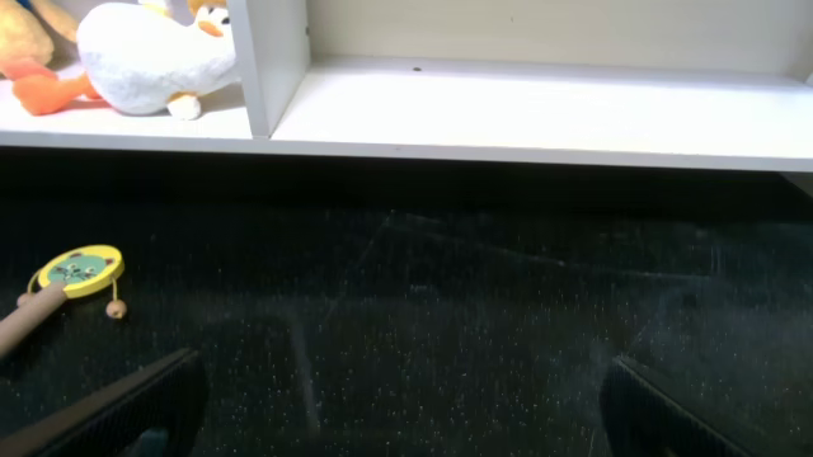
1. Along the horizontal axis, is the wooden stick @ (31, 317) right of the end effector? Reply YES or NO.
NO.
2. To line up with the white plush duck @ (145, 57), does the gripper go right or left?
Left.
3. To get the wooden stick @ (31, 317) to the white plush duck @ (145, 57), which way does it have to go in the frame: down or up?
Up.
